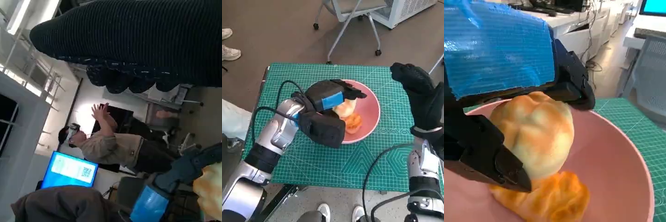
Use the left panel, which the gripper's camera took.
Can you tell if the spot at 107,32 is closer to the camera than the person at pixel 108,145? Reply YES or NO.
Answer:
YES
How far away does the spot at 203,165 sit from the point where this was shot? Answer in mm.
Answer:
I'd say 240 mm.
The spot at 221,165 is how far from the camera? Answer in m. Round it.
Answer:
Around 0.24 m.
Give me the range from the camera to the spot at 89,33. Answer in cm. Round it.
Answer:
Somewhere near 10 cm.
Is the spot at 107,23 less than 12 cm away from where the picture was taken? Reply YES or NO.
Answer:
YES
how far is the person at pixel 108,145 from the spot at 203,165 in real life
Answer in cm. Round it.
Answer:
They're about 109 cm apart.
